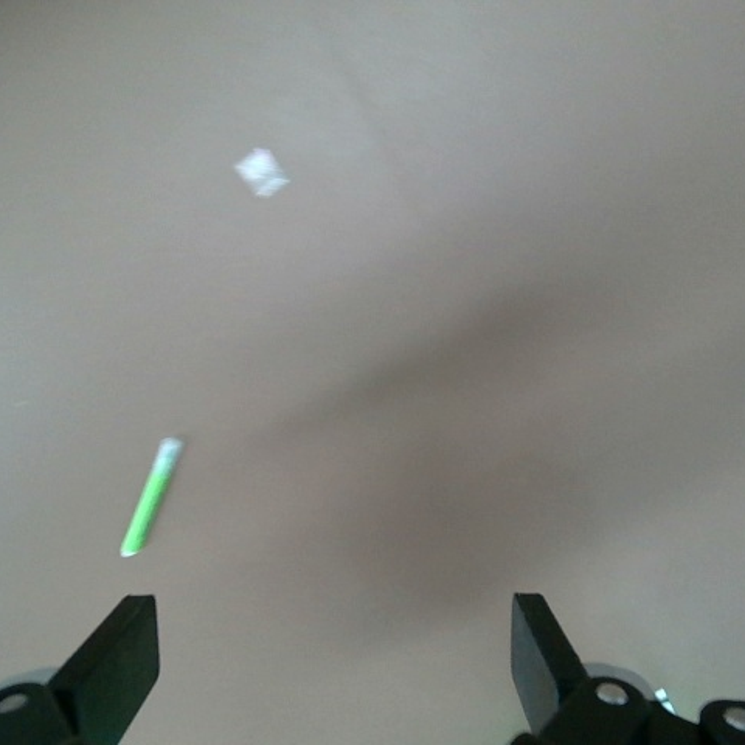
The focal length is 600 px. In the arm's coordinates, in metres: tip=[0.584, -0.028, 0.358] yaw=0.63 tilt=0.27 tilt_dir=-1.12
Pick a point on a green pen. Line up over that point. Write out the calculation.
Green pen: pixel (163, 464)
Where the gripper would land: (381, 305)
Offset right in the picture ≈ -0.201 m
Offset up in the picture ≈ -0.145 m
Picture right, in the arm's axes = (cos(yaw), sin(yaw)) = (cos(0.63), sin(0.63)) = (0.808, 0.589)
Picture up, in the arm's axes = (-sin(yaw), cos(yaw)) = (-0.589, 0.808)
Move = offset right × picture right + offset up × picture up = -0.201 × (0.808, 0.589) + (-0.145) × (-0.589, 0.808) = (-0.077, -0.236) m
New position = tip + move = (0.584, -0.028) + (-0.077, -0.236) = (0.507, -0.264) m
Distance to move = √((-0.077)² + (-0.236)²) = 0.248 m
Lined up to begin with (within 0.02 m)? 0.248 ≥ 0.02, so no
